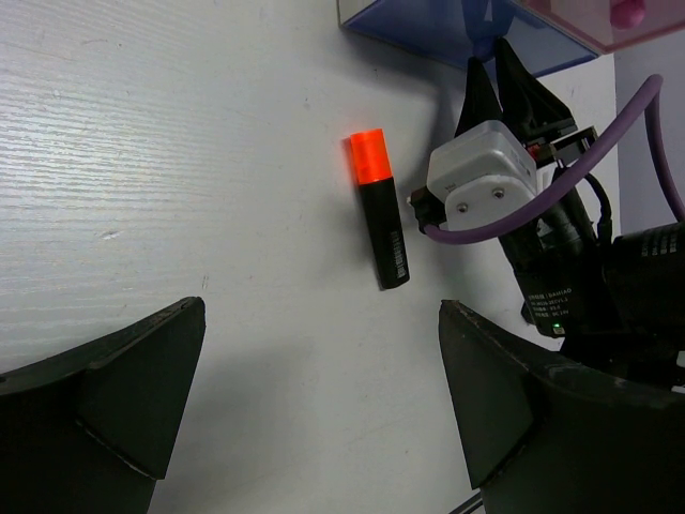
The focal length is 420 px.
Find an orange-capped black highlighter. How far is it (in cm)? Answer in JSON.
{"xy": [380, 211], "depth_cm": 27.5}
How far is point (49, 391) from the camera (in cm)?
7.1
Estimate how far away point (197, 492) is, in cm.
20.7
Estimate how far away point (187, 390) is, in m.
0.135
